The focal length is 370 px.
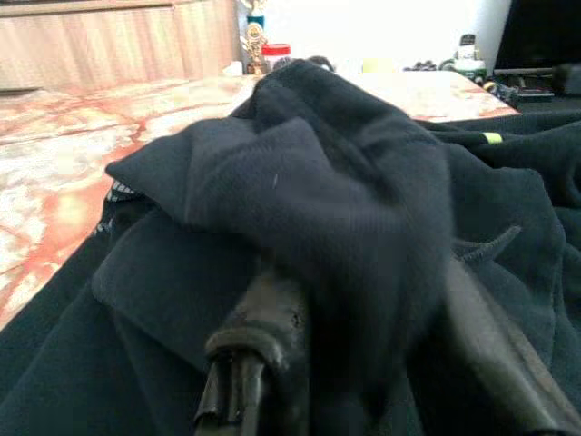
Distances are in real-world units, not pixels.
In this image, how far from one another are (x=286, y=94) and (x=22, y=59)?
0.983 m

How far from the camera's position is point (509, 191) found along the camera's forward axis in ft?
0.492

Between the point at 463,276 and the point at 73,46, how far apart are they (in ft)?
3.258

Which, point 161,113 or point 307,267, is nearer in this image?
point 307,267

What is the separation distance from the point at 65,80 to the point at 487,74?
4.209 feet

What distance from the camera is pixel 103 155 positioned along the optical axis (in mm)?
381

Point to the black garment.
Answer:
(300, 181)

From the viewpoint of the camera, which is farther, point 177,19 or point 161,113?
point 177,19

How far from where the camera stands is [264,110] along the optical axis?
135mm

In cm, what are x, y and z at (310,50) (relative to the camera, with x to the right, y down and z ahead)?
(7.1, -61.2, 136.5)

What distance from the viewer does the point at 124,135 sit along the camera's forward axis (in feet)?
1.420

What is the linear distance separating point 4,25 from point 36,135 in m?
0.561

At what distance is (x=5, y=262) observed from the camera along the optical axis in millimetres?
235

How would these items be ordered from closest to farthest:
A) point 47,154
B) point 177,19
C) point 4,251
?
point 4,251, point 47,154, point 177,19

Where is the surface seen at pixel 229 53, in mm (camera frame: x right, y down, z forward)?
(-213, -554, 1255)

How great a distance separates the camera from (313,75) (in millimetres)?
132

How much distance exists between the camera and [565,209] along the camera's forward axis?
0.162 metres

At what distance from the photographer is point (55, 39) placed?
810mm
